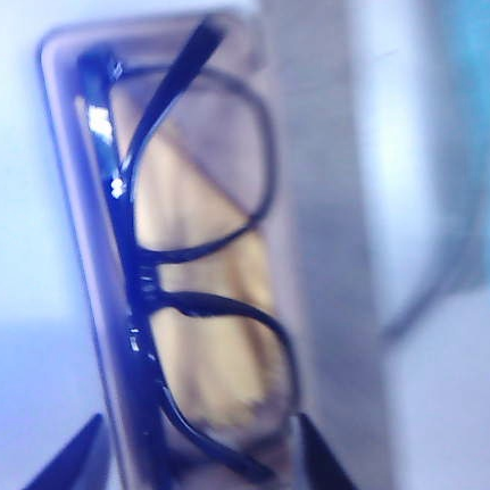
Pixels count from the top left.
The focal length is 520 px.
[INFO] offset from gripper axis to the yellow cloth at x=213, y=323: left by 0.5 centimeters, down by 4.4 centimeters
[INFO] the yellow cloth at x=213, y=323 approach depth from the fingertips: 7.1 centimeters
